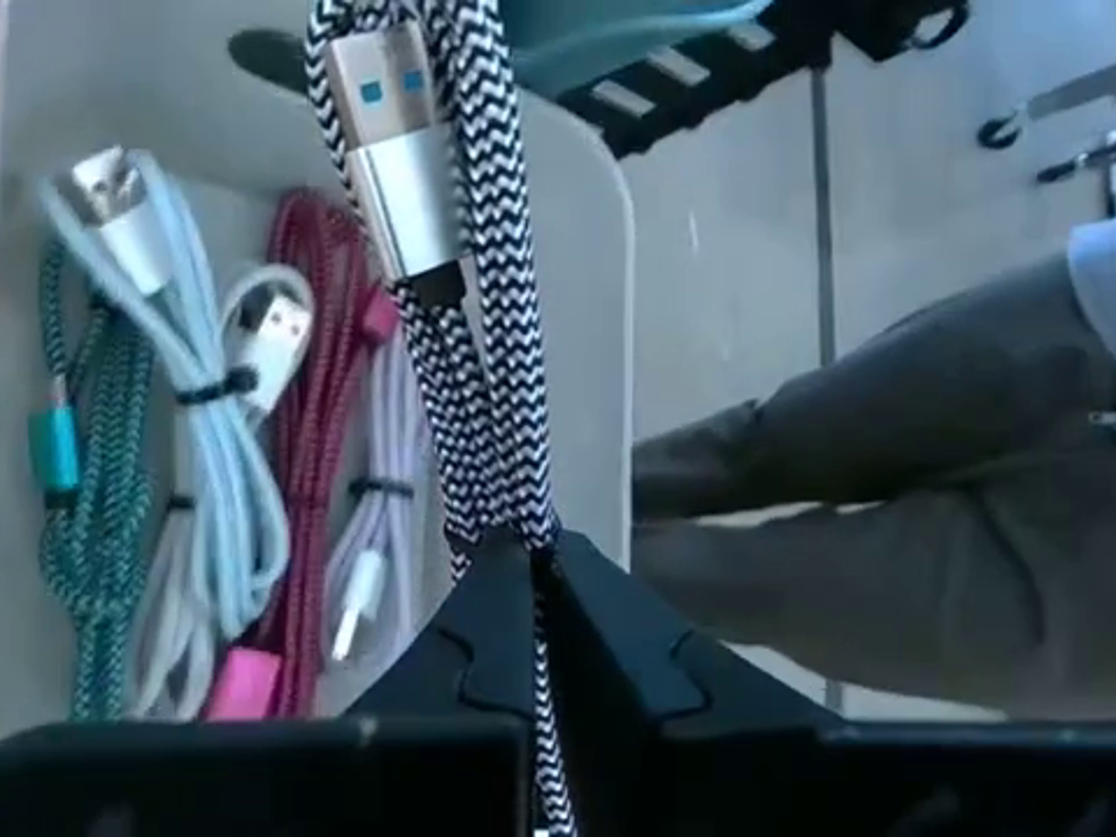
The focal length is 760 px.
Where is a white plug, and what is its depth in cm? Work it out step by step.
Location: (370, 566)
Endpoints: (343, 658), (375, 551)
Span in the image = sqrt((375 - 343)^2 + (658 - 551)^2) = 112 px
Actual span ≈ 3.0 cm
Distance = focal length * actual span / span in the image = 760 * 3.0 / 112 = 20.4 cm
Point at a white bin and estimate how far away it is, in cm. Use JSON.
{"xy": [112, 70], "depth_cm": 14.2}
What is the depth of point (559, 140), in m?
0.180
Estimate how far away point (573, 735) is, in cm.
8.4
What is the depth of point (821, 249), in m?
2.050
